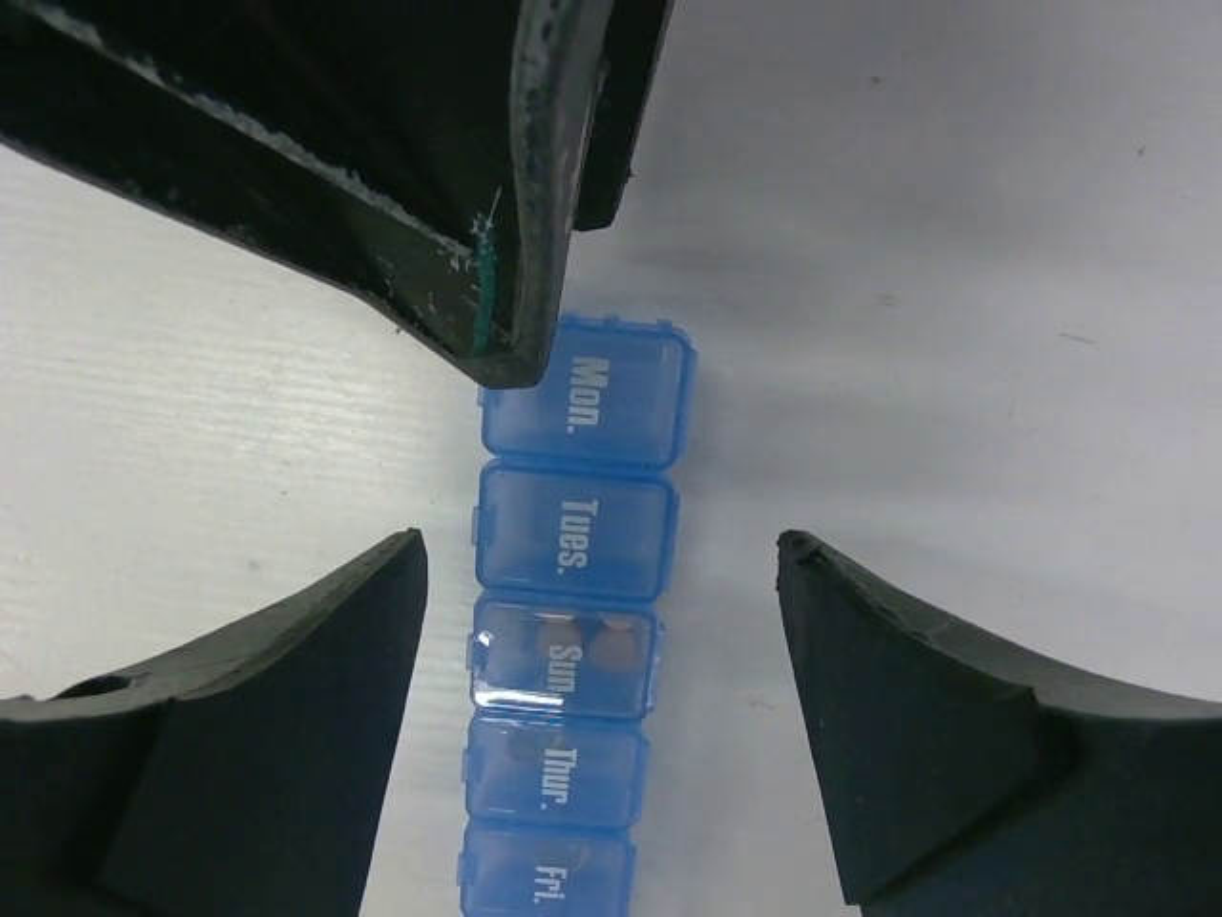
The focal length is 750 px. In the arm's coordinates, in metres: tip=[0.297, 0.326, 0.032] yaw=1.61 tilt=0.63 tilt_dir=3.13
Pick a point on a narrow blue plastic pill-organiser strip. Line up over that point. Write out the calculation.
Narrow blue plastic pill-organiser strip: pixel (575, 520)
Where the gripper would land: (601, 545)
Offset right in the picture: about -0.005 m
Offset up in the picture: about 0.006 m
Picture right, in the arm's axes = (cos(yaw), sin(yaw)) = (cos(1.61), sin(1.61)) = (-0.039, 0.999)
Picture up, in the arm's axes = (-sin(yaw), cos(yaw)) = (-0.999, -0.039)
Move = offset right * picture right + offset up * picture up = -0.005 * (-0.039, 0.999) + 0.006 * (-0.999, -0.039) = (-0.006, -0.005) m
New position = tip + move = (0.297, 0.326) + (-0.006, -0.005) = (0.291, 0.321) m
Length of the move = sqrt((-0.006)^2 + (-0.005)^2) = 0.008 m
Already lined up (within 0.02 m)? 0.008 < 0.02, so yes
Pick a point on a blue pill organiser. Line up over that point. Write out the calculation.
Blue pill organiser: pixel (608, 402)
Where the gripper would land: (601, 545)
Offset right in the picture: about 0.001 m
Offset up in the picture: about 0.030 m
Picture right, in the arm's axes = (cos(yaw), sin(yaw)) = (cos(1.61), sin(1.61)) = (-0.039, 0.999)
Picture up, in the arm's axes = (-sin(yaw), cos(yaw)) = (-0.999, -0.039)
Move = offset right * picture right + offset up * picture up = 0.001 * (-0.039, 0.999) + 0.030 * (-0.999, -0.039) = (-0.030, 0.000) m
New position = tip + move = (0.297, 0.326) + (-0.030, 0.000) = (0.267, 0.326) m
Length of the move = sqrt((-0.030)^2 + 0.000^2) = 0.030 m
Already lined up (within 0.02 m)? 0.030 >= 0.02, so no
